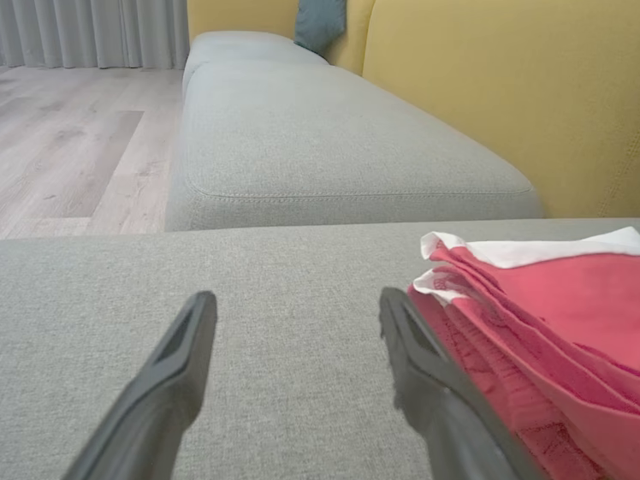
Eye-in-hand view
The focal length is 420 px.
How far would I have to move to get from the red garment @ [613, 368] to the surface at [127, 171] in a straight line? 1534 mm
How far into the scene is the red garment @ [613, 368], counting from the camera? 149 mm
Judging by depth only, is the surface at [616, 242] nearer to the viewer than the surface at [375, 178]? yes
